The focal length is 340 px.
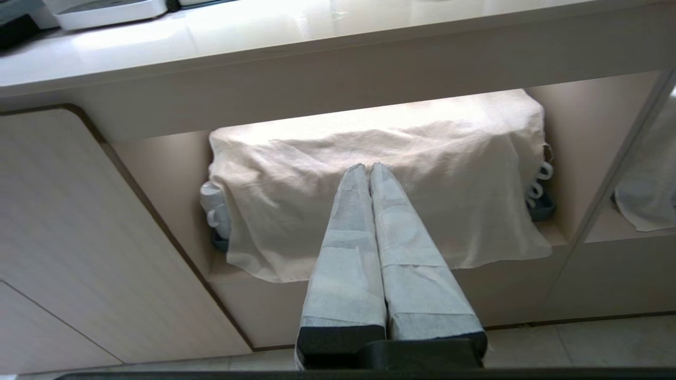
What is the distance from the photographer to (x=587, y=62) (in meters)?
0.460

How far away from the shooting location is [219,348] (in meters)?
1.008

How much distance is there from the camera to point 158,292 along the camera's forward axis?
2.645 ft

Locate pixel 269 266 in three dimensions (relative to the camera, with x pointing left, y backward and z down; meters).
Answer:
(0.164, -0.804, 0.167)

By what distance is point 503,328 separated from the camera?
102.5cm

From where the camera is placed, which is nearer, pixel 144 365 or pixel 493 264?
pixel 493 264

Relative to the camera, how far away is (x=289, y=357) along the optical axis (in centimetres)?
103.3

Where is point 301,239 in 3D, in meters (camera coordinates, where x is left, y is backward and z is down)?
(0.088, -0.801, 0.104)

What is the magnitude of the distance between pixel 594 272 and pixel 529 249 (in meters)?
0.227

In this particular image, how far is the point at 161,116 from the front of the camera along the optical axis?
0.498 m

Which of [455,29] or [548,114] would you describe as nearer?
[455,29]

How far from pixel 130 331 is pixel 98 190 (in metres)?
0.538

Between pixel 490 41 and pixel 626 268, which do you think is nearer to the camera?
pixel 490 41

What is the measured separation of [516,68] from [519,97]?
0.356 meters

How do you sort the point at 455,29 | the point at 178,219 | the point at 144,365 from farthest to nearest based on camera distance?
the point at 144,365 > the point at 178,219 > the point at 455,29

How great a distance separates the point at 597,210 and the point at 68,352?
1424 millimetres

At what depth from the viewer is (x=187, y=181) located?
74.3cm

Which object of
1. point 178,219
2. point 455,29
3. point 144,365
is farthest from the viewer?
point 144,365

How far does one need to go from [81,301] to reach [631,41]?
1.161 metres

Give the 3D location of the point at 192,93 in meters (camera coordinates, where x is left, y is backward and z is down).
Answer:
(0.203, -0.472, -0.141)

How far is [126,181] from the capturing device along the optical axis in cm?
56.8

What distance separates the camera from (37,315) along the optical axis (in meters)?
0.856

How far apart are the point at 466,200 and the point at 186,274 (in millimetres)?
638
